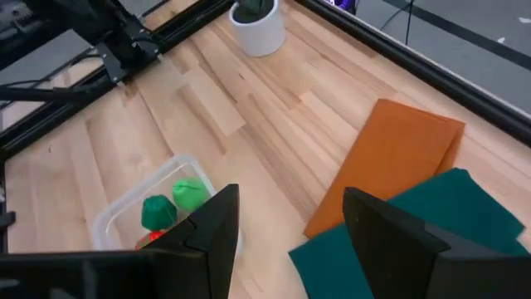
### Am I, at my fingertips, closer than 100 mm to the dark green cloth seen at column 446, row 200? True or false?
false

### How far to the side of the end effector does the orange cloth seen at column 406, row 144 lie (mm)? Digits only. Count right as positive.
+183

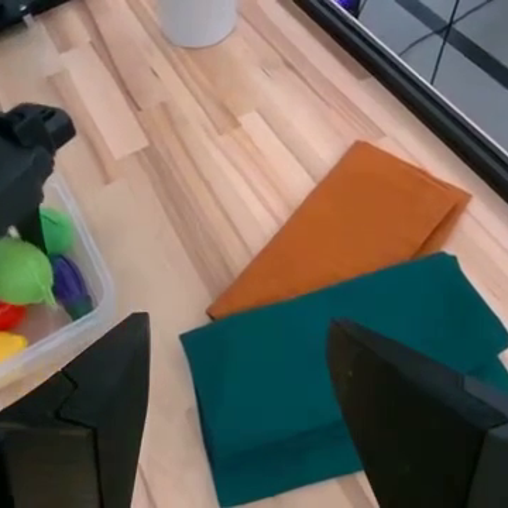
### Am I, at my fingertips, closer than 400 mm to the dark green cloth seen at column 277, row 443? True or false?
true

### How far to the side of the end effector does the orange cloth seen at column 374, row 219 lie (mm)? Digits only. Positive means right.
+154

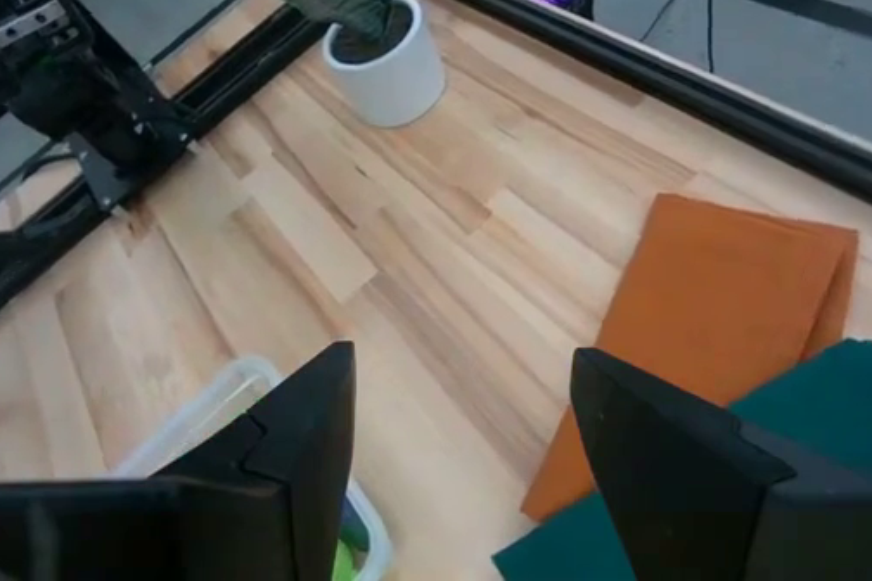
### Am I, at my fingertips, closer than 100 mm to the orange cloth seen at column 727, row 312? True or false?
false

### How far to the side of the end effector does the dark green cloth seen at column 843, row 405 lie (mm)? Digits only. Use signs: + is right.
+214

